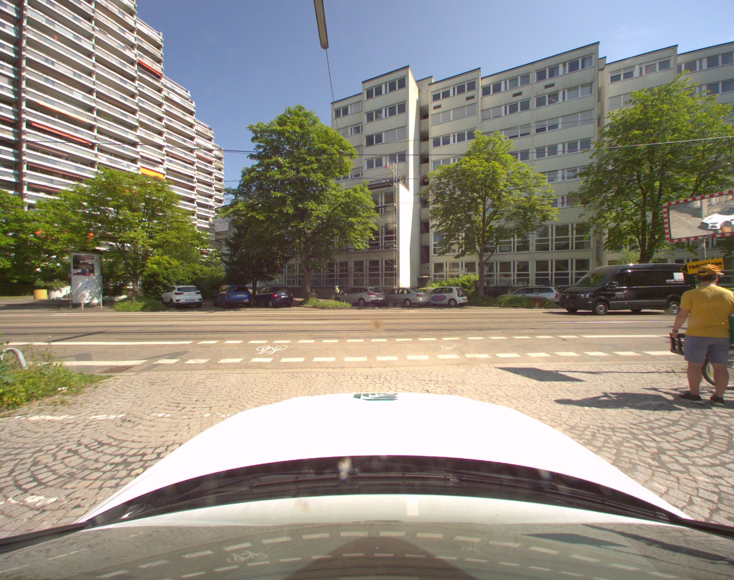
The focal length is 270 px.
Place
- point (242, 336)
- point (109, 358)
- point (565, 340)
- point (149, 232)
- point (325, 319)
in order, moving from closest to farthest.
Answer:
point (109, 358)
point (565, 340)
point (242, 336)
point (325, 319)
point (149, 232)

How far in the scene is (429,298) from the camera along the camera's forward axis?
1982cm

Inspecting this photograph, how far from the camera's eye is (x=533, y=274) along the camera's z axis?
30.3 metres

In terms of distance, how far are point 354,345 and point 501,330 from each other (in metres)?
5.23

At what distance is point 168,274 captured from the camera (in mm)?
25369

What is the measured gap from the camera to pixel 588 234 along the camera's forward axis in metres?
28.4

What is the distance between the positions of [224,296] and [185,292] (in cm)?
276

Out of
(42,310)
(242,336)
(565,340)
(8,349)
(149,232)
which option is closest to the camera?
(8,349)

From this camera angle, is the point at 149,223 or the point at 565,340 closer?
the point at 565,340

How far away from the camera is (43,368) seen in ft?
14.0

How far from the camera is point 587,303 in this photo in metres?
13.7

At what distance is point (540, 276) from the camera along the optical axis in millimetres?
30150

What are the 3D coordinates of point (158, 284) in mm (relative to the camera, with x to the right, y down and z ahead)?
(-19311, -355, 24786)

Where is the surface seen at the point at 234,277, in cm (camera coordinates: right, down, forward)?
(-1218, -98, 2425)

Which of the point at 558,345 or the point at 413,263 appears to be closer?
the point at 558,345

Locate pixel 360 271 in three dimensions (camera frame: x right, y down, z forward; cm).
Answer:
(-129, -198, 3189)

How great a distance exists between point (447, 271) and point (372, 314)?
67.0 feet

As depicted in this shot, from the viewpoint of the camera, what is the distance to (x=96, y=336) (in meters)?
8.64

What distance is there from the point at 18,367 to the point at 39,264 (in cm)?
4291

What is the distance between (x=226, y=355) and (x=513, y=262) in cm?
3170

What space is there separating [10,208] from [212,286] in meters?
27.2

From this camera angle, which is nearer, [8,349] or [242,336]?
[8,349]

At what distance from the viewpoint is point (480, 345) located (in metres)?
7.31
